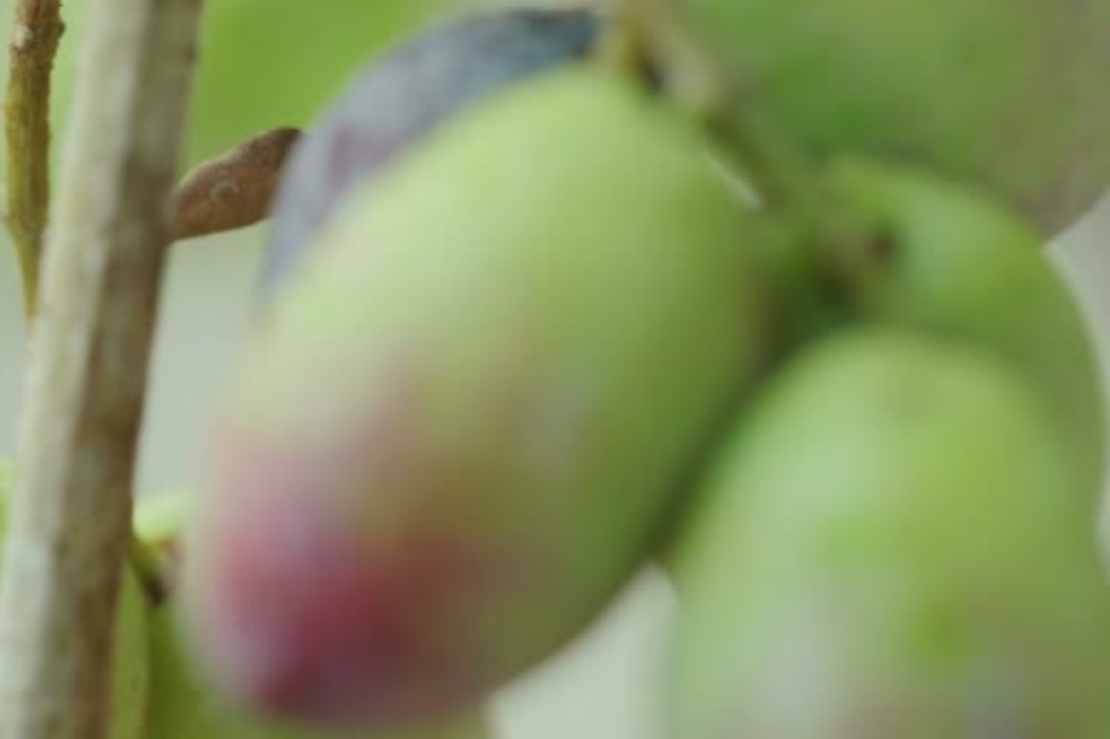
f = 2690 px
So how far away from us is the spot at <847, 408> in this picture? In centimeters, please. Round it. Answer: I'd estimate 8cm.
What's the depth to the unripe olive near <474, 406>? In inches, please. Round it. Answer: 3in, roughly.
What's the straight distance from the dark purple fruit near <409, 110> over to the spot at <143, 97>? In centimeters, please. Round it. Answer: Just about 1cm.
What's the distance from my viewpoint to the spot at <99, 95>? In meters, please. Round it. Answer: 0.10m, roughly.
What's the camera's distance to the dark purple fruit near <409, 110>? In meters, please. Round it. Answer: It's roughly 0.10m from the lens.
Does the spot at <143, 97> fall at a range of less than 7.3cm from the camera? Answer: No.
